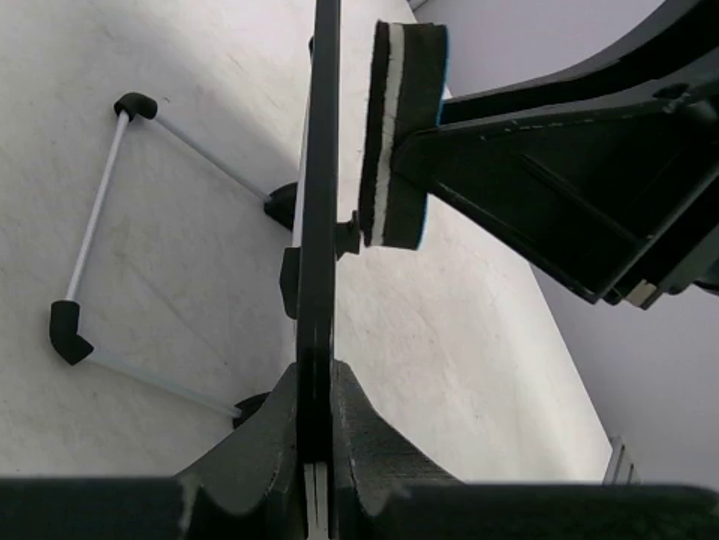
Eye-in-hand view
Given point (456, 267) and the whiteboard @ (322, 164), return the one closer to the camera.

The whiteboard @ (322, 164), it seems.

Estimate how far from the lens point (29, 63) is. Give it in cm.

27.2 cm.

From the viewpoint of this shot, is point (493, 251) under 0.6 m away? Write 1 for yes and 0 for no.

0

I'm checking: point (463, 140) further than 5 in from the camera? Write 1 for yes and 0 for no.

1

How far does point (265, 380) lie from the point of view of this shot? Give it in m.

The depth is 0.310 m.

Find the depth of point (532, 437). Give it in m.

I'd estimate 0.584 m.

